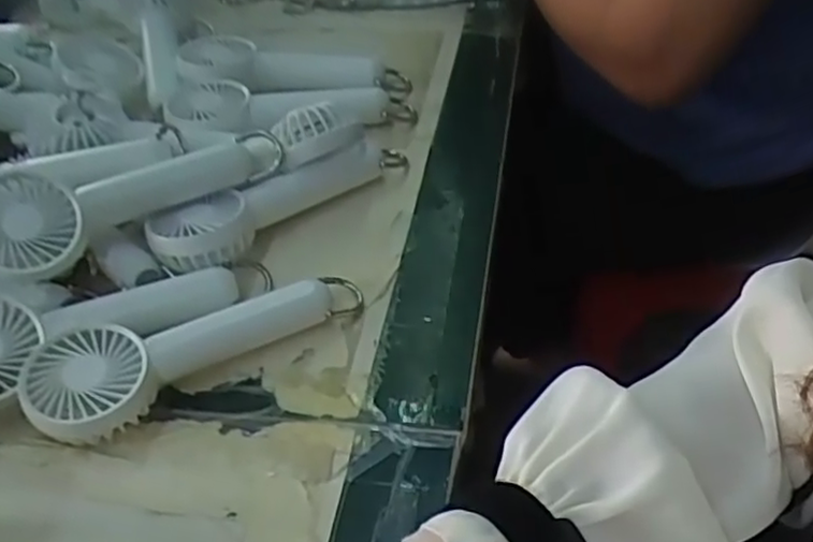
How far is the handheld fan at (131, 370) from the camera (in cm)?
37.8
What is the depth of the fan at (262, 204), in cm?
44.3
